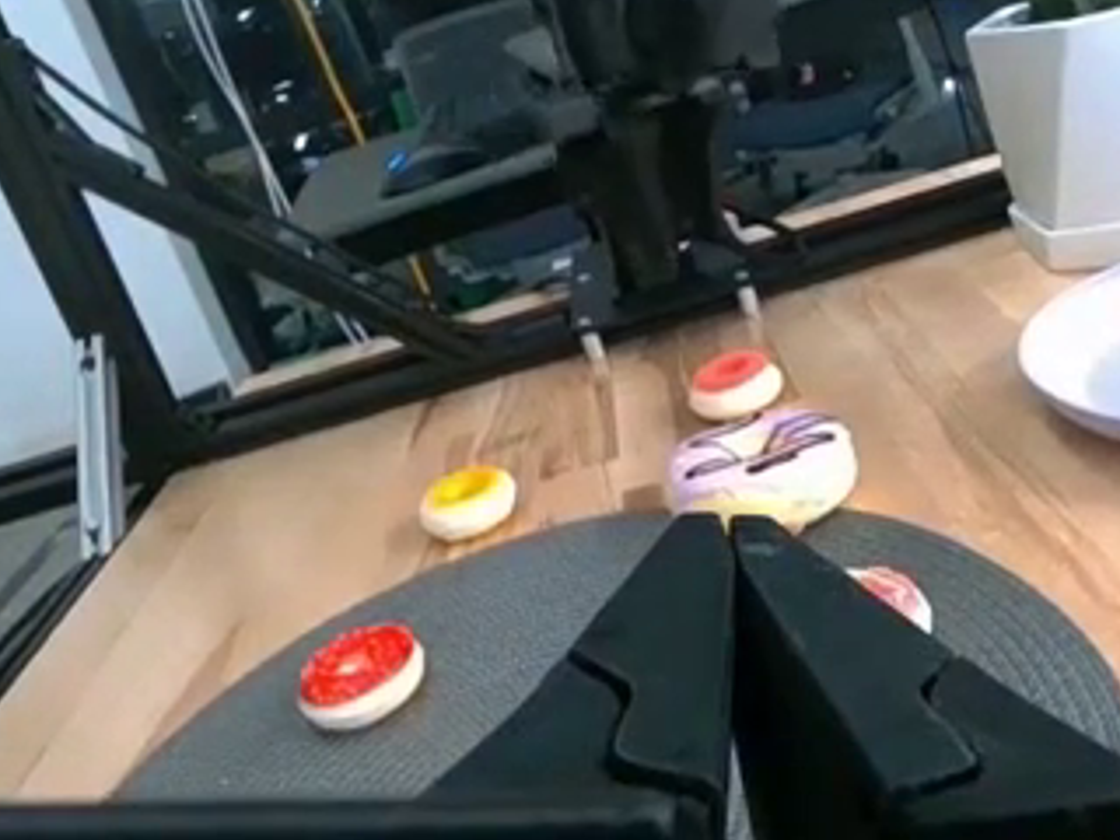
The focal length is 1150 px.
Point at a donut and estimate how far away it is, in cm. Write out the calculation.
Position in the image: (768, 467)
Edges: (670, 470), (855, 470)
Apparent size = 855 - 670 = 185 px
Actual size ≈ 7.8 cm
Depth = focal length * actual size / apparent size = 1150 * 7.8 / 185 = 48.5 cm
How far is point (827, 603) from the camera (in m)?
0.083
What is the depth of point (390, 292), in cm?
80.2
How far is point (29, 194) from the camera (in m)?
0.713
